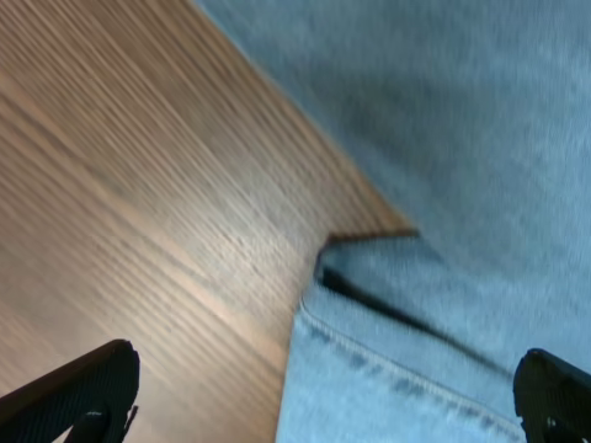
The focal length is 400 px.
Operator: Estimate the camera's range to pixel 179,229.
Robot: approx. 19.4 centimeters
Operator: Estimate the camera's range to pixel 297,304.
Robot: approx. 19.5 centimeters
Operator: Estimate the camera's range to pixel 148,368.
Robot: approx. 23.9 centimeters
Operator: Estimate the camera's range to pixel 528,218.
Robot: approx. 15.1 centimeters
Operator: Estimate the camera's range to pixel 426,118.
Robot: approx. 14.6 centimeters
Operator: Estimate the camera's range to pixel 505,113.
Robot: approx. 13.9 centimeters
